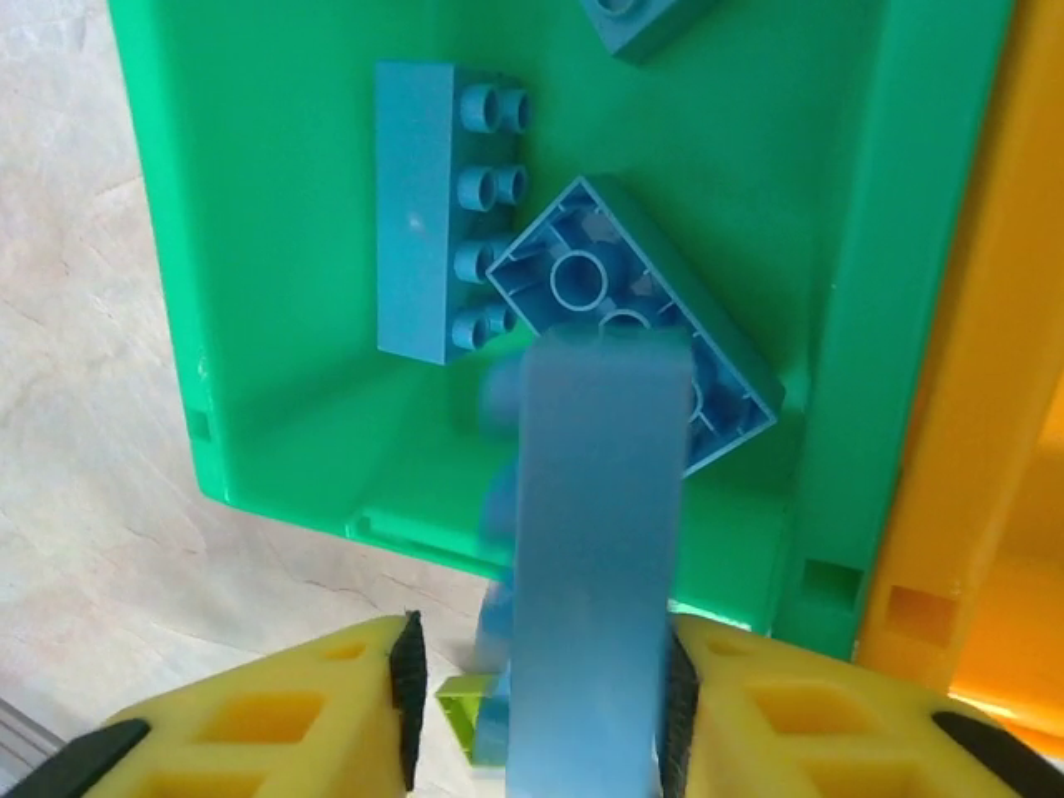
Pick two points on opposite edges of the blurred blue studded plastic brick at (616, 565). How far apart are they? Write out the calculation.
Physical size ≈ 1.9 cm
Opposite edges: (514, 556), (674, 571)
Size in the image = √((674 - 514)² + (571 - 556)²) = 161 px
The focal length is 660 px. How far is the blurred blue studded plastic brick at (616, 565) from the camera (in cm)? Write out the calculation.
Depth = focal length × physical size / size in the image = 660 × 1.9 / 161 = 7.8 cm
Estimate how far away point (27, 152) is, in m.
0.245
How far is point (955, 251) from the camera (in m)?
0.066
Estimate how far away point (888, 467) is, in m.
0.075
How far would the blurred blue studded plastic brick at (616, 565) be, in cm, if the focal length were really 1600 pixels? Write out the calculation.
Depth = focal length × physical size / size in the image = 1600 × 1.9 / 161 = 18.9 cm
